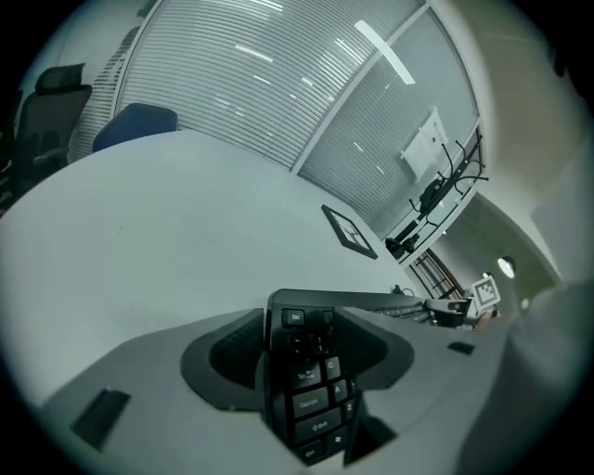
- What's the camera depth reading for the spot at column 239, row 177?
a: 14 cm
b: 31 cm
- b
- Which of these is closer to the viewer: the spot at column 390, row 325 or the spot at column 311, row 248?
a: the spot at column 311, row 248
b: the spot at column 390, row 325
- b
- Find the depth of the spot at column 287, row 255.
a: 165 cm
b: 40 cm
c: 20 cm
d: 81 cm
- c
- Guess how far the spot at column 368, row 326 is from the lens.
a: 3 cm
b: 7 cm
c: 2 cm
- b
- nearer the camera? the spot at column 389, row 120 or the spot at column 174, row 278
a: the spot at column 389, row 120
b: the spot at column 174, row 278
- b
